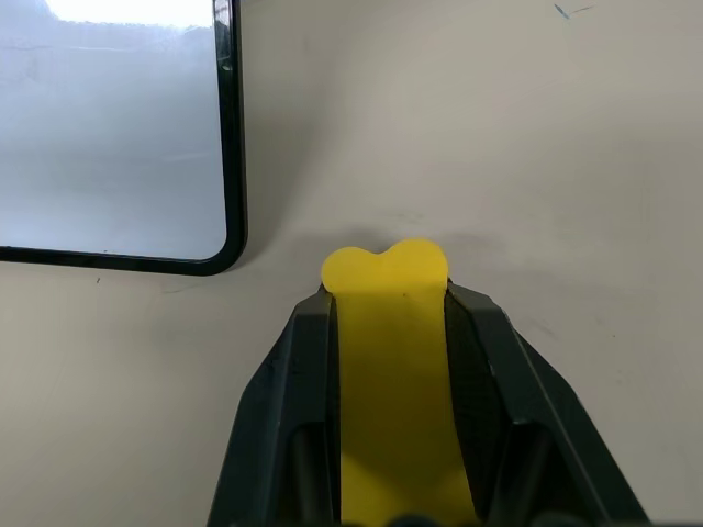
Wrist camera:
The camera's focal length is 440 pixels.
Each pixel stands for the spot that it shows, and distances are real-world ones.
Q: Please estimate how far the spot at pixel 562,315 lies from the spot at pixel 395,234.
A: Measured in 3D, the distance from the spot at pixel 562,315 to the spot at pixel 395,234 is 4.8 centimeters.
Q: Who is nearer to the camera, the spot at pixel 575,265 or the spot at pixel 170,29?
A: Between the spot at pixel 575,265 and the spot at pixel 170,29, the one more in the foreground is the spot at pixel 170,29.
Q: Let me know the depth of the spot at pixel 562,315.
A: From the lens, the spot at pixel 562,315 is about 11.1 centimeters away.
Q: Where along the depth axis is the spot at pixel 208,275, counting from the camera?
A: In this image, the depth of the spot at pixel 208,275 is roughly 10.5 centimeters.
